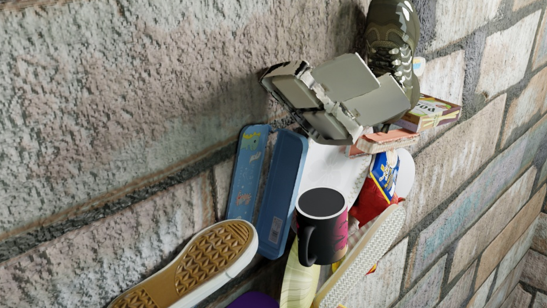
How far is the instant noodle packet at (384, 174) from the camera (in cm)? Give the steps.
Edge pixels: (393, 150), (387, 202)
Actual size: about 10.3 cm
Apparent size = sqrt((393 - 387)^2 + (202 - 150)^2) = 52 px
Focal length: about 540 px
Distance from the camera = focal length * actual size / apparent size = 540 * 10.3 / 52 = 107.0 cm
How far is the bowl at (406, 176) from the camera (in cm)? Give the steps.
Edge pixels: (405, 149), (405, 198)
Actual size: about 11.0 cm
Apparent size = 198 - 149 = 49 px
Distance from the camera = focal length * actual size / apparent size = 540 * 11.0 / 49 = 121.2 cm
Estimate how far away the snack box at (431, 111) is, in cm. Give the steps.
Edge pixels: (394, 124), (460, 107)
Actual size: about 13.9 cm
Apparent size = sqrt((460 - 394)^2 + (124 - 107)^2) = 68 px
Distance from the camera = focal length * actual size / apparent size = 540 * 13.9 / 68 = 110.4 cm
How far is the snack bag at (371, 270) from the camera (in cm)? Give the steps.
Edge pixels: (331, 266), (376, 266)
Actual size: about 10.3 cm
Apparent size = 376 - 331 = 45 px
Distance from the camera = focal length * actual size / apparent size = 540 * 10.3 / 45 = 123.6 cm
